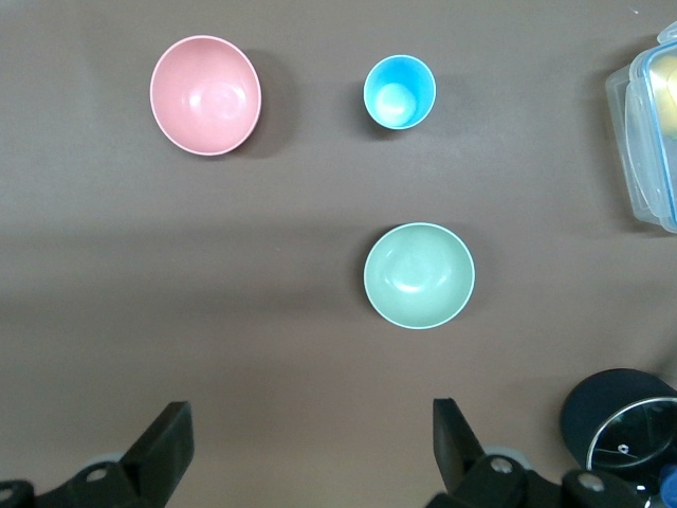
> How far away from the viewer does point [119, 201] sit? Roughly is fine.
0.57 meters
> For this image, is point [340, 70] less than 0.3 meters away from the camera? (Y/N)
N
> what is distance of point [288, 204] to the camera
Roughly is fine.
0.55 meters
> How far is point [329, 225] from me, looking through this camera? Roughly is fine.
0.55 meters
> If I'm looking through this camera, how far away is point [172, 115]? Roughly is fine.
0.50 meters
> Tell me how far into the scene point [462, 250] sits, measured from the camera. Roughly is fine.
0.51 meters
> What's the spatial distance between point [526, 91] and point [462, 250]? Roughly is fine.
0.21 meters
